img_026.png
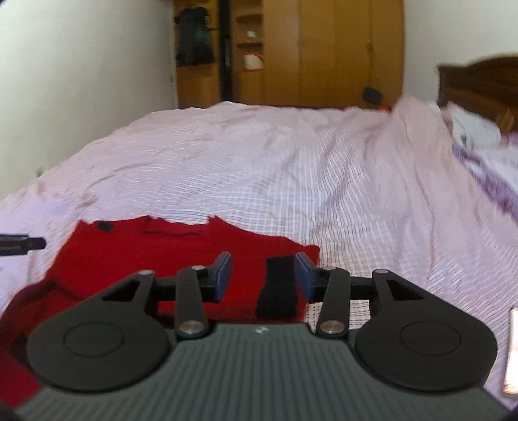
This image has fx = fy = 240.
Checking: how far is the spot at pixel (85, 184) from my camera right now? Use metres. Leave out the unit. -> 0.53
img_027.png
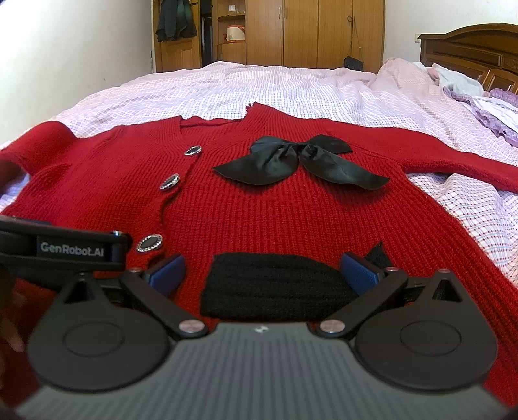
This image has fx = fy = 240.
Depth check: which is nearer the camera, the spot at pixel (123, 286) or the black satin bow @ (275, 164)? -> spot at pixel (123, 286)
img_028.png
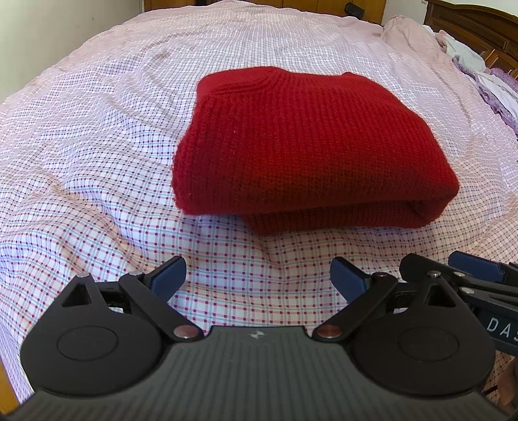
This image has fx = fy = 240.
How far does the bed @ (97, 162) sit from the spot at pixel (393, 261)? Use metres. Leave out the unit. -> 0.29
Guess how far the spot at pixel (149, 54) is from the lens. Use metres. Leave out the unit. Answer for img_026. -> 2.25
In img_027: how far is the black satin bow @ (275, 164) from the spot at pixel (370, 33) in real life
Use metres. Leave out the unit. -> 2.75
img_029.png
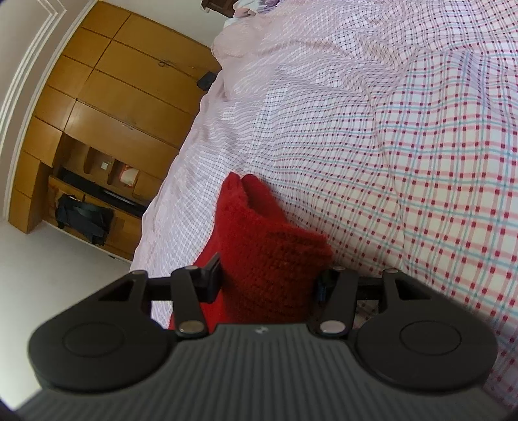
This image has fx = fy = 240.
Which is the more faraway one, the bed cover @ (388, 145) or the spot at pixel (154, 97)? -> spot at pixel (154, 97)
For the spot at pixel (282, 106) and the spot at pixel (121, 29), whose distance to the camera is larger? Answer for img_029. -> spot at pixel (121, 29)
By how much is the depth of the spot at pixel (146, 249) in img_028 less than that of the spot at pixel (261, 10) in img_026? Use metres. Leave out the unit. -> 1.80
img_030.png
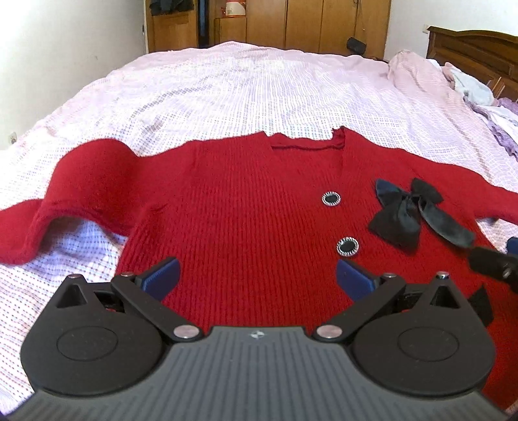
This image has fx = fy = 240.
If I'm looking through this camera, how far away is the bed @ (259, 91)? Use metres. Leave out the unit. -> 0.54
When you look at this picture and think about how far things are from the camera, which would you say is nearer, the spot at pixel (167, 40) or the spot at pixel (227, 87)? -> spot at pixel (227, 87)
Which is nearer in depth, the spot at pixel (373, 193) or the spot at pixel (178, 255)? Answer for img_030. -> spot at pixel (178, 255)
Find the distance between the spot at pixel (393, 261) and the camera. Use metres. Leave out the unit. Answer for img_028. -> 0.16
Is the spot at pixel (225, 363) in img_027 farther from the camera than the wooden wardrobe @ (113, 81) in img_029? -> no
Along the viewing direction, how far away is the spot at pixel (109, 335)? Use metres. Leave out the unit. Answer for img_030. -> 0.05
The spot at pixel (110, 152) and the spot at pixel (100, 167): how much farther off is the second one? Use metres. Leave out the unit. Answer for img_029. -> 0.36
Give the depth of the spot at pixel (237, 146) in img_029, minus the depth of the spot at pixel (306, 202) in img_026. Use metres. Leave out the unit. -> -0.08
